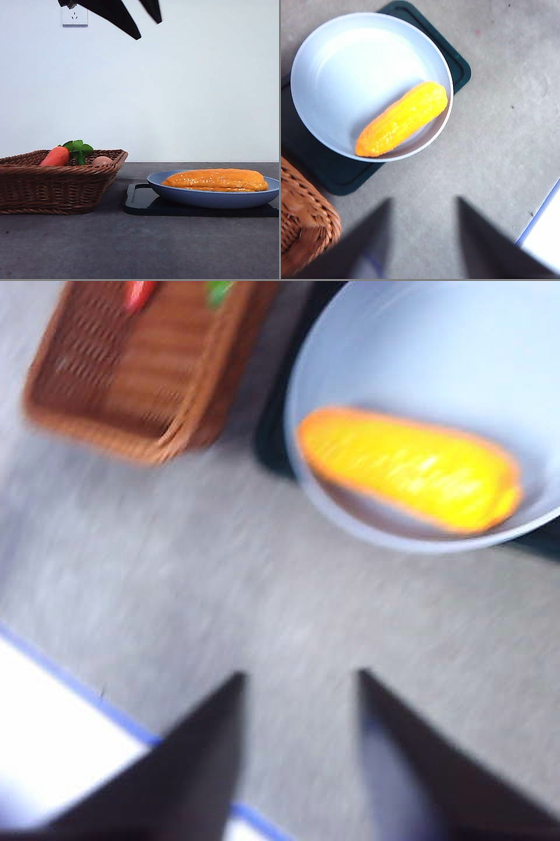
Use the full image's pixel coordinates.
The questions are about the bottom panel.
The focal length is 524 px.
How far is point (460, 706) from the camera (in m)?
0.28
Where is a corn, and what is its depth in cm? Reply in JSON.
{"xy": [412, 471], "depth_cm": 26.8}
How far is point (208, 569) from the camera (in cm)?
37.8
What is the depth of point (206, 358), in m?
0.34
